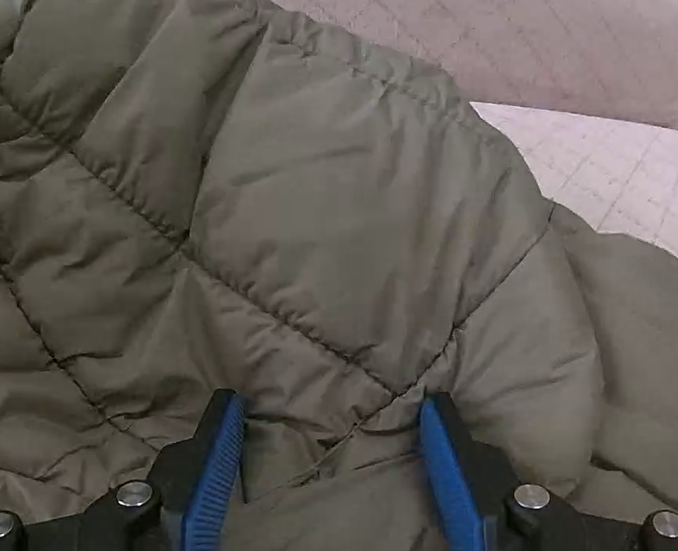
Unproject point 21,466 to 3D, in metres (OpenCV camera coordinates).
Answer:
(-0.083, 0.050, 0.098)

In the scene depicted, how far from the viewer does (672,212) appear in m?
0.28

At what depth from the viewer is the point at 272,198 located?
12.7cm

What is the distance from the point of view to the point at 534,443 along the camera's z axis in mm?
104

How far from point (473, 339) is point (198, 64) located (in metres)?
0.11

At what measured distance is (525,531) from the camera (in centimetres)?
6.8

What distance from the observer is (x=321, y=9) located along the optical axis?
33.3cm

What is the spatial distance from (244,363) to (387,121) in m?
0.08

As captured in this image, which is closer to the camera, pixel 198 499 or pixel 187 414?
pixel 198 499

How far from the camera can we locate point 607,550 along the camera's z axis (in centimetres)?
6.3

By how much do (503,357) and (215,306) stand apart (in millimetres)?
78

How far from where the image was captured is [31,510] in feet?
0.30

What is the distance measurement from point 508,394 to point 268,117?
10.1 cm

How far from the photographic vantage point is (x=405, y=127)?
133mm

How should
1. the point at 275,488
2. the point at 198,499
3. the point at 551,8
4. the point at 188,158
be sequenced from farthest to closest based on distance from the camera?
the point at 551,8 > the point at 188,158 > the point at 275,488 > the point at 198,499

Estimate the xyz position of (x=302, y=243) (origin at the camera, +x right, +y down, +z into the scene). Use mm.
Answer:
(-10, -8, 125)

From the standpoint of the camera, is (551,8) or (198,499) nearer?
(198,499)

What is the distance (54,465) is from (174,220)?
0.253 feet

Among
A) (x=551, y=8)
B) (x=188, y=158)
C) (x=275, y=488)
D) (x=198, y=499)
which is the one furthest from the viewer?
(x=551, y=8)

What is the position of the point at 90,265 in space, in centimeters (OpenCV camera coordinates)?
(-7.0, -0.3, 12.3)

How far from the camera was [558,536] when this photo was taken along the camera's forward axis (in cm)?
6.3

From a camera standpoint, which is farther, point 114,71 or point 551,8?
point 551,8

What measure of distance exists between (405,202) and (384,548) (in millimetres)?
87
